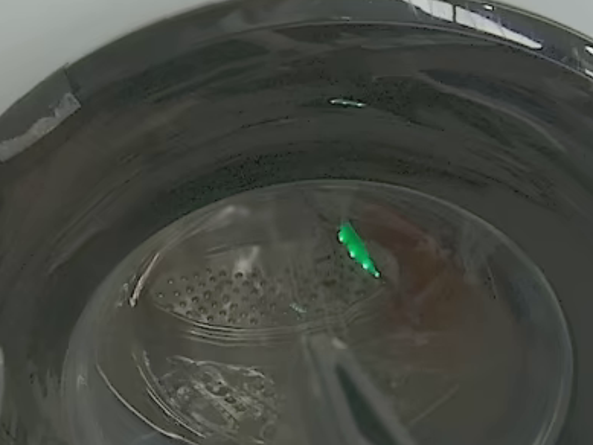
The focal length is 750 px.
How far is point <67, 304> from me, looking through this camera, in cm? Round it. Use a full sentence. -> Looking through the camera, point <67, 304> is about 40 centimetres away.
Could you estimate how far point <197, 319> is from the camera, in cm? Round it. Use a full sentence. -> The distance from the camera to point <197, 319> is 49 centimetres.
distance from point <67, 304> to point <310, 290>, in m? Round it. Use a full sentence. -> The distance from point <67, 304> to point <310, 290> is 0.16 metres.
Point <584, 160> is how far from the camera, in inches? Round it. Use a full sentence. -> Along the camera's viewing axis, point <584, 160> is 15 inches out.
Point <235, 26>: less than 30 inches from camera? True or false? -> True
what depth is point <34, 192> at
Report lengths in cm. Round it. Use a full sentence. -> Seen from the camera, point <34, 192> lies at a depth of 36 centimetres.
